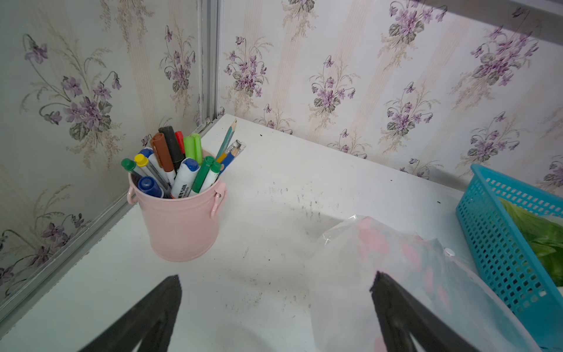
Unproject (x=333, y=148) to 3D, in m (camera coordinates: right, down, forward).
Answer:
(0.167, -0.071, 0.598)

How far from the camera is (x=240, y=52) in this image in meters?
0.498

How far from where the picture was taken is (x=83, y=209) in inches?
11.92

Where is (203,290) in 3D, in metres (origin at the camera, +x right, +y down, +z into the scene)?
(-0.092, 0.136, 0.244)

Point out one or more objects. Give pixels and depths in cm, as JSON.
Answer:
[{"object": "pink bucket", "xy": [183, 219], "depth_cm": 21.2}]

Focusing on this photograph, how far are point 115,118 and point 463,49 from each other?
2.276 feet

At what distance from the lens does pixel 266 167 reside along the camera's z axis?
44.3 cm

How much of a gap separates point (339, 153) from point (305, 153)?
111 millimetres

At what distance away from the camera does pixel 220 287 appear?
251mm

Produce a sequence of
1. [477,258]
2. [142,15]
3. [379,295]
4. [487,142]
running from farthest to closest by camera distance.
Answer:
[487,142], [477,258], [142,15], [379,295]

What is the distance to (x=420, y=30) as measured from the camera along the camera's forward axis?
0.418 metres

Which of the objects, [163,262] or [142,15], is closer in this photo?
[163,262]

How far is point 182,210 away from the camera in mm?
202

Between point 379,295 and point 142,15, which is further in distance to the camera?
point 142,15

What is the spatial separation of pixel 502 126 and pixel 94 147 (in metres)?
0.872

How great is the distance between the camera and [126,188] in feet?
1.214

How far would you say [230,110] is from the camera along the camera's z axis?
58.4 centimetres

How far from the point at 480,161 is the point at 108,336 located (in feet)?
2.623
